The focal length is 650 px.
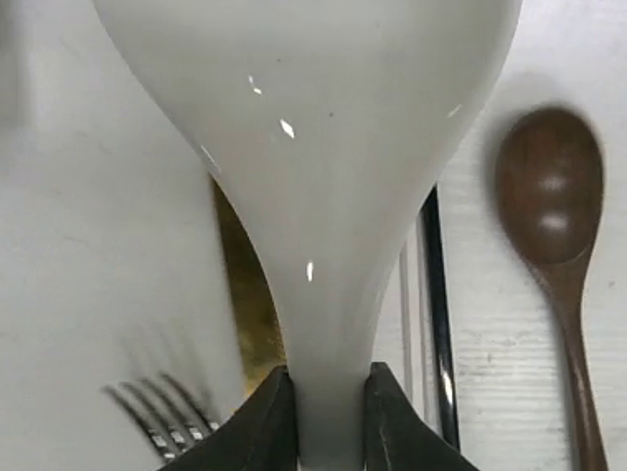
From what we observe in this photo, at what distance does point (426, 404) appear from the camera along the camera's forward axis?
0.713 ft

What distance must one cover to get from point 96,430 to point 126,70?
0.123 m

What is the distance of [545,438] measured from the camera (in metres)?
0.218

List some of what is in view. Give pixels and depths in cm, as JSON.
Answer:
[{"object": "silver fork", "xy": [164, 405], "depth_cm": 22.6}, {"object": "brown spoon", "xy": [551, 207], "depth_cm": 18.5}, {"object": "white spoon", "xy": [304, 91], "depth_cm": 13.1}, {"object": "copper knife", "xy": [241, 306], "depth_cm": 21.2}]

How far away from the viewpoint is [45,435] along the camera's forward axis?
0.233m

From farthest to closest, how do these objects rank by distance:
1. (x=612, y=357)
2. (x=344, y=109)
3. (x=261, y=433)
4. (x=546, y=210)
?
(x=612, y=357) > (x=546, y=210) > (x=344, y=109) > (x=261, y=433)

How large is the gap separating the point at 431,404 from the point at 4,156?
15.7 centimetres

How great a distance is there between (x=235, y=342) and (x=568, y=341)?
10.9 cm

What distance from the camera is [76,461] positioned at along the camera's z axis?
234mm

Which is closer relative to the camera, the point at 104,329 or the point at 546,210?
the point at 546,210

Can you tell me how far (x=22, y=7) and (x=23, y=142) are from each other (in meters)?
0.038

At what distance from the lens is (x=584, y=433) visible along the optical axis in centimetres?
21.0

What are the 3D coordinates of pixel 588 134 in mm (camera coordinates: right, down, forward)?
(76, -28, 179)

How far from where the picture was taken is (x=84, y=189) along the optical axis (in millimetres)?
208

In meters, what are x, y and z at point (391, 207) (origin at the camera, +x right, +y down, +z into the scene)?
(0.016, -0.006, 0.135)

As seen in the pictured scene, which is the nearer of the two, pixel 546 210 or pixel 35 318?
pixel 546 210

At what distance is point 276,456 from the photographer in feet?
0.304

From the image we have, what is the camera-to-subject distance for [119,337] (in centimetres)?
22.0
